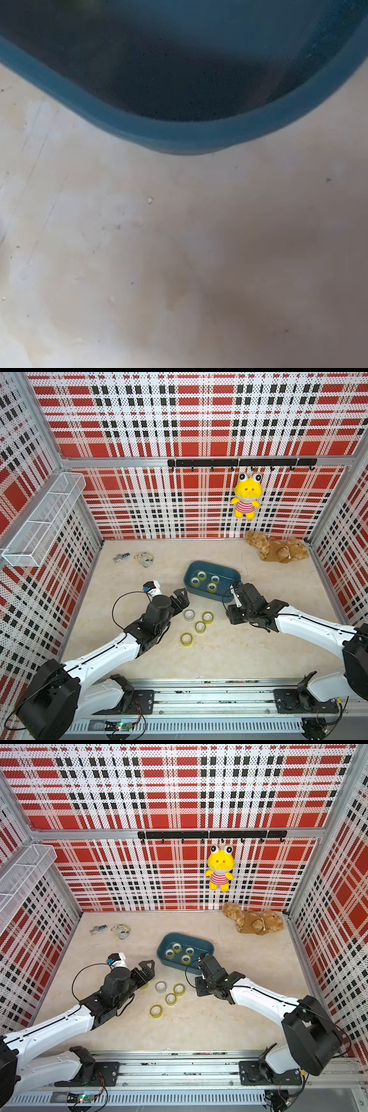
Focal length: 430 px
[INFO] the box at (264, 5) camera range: 7.5 inches
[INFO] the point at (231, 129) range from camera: 4.5 inches
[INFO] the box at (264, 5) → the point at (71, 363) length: 6.1 inches
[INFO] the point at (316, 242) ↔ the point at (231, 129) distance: 3.2 inches
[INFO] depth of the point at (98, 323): 6.7 inches
